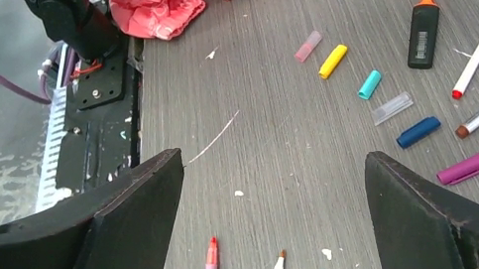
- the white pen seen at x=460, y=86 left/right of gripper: right
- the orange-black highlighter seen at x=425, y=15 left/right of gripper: right
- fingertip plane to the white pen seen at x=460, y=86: 174 mm
